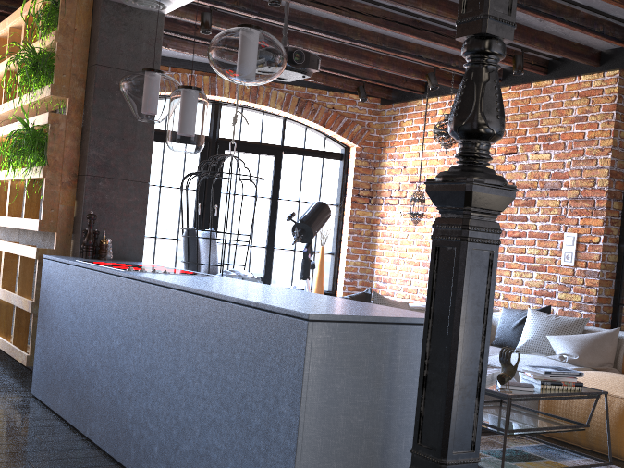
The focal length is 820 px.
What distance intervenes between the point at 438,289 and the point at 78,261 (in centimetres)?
266

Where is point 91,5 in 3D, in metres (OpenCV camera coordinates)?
(-1.36, -1.41, 5.16)

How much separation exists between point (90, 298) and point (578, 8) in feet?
11.6

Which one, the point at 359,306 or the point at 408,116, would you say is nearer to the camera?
the point at 359,306

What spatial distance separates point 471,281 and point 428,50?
4.64m

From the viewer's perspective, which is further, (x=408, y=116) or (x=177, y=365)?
(x=408, y=116)

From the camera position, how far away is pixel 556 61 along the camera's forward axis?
21.7ft

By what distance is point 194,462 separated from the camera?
2973mm

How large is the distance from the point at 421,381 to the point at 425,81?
5.95 m

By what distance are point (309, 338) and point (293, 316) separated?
111 millimetres

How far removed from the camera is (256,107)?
845 cm

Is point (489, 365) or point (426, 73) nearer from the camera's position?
point (489, 365)

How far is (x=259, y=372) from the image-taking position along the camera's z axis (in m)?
2.63

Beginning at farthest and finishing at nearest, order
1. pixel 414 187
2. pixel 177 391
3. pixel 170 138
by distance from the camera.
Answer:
pixel 414 187, pixel 170 138, pixel 177 391

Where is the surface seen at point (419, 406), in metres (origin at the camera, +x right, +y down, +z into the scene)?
(0.32, 0.51, 2.39)

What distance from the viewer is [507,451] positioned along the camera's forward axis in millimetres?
4466

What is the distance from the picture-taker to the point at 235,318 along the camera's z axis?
2.80m

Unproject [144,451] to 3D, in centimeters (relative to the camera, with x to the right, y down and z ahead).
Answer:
(-69, 90, 337)

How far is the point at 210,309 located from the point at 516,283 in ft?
14.3

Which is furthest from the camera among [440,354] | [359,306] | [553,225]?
[553,225]

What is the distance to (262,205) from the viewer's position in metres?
46.1

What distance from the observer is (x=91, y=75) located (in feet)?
16.7

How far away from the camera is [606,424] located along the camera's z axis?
4.32 m
